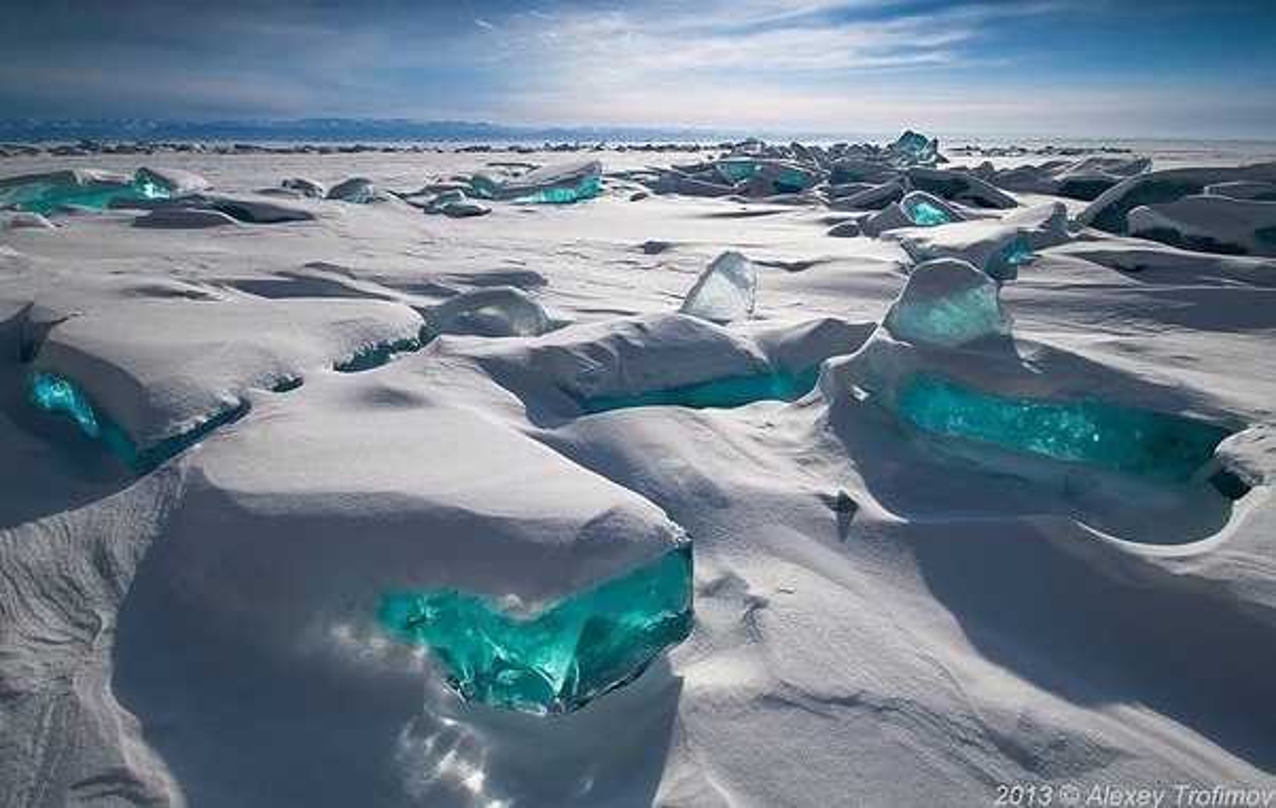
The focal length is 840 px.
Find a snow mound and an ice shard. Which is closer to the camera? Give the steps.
Snow mound: at (424, 543), depth ~ 133.4 cm
Ice shard: at (1062, 427), depth ~ 203.4 cm
Depths: 133.4 < 203.4
Closer to the camera: snow mound
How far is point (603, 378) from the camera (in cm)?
224.7
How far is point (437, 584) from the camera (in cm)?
131.1
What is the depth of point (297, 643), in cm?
132.6
